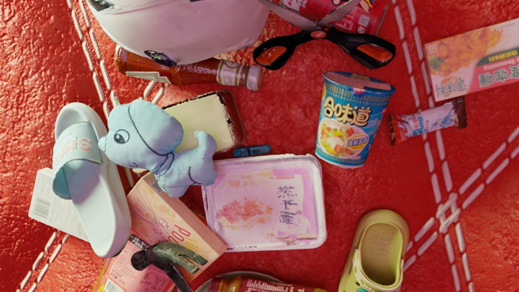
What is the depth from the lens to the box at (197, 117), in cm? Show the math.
Edges: (175, 149), (244, 129)
Real size across the view ≈ 10.3 cm
Size in the image = sqrt((244 - 175)^2 + (149 - 129)^2) = 72 px
Focal length ≈ 530 px
Depth = focal length * real size / size in the image = 530 * 10.3 / 72 = 75.8 cm
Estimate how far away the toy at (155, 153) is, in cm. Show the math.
Edges: (107, 119), (215, 178)
Real size across the view ≈ 16.7 cm
Size in the image = sqrt((215 - 107)^2 + (178 - 119)^2) = 123 px
Depth = focal length * real size / size in the image = 530 * 16.7 / 123 = 72.0 cm
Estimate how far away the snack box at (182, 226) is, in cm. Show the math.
Edges: (130, 190), (210, 264)
Real size across the view ≈ 15.9 cm
Size in the image = sqrt((210 - 130)^2 + (264 - 190)^2) = 109 px
Depth = focal length * real size / size in the image = 530 * 15.9 / 109 = 77.3 cm
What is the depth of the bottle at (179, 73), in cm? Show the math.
Edges: (114, 61), (262, 79)
Real size across the view ≈ 20.9 cm
Size in the image = sqrt((262 - 114)^2 + (79 - 61)^2) = 149 px
Depth = focal length * real size / size in the image = 530 * 20.9 / 149 = 74.3 cm
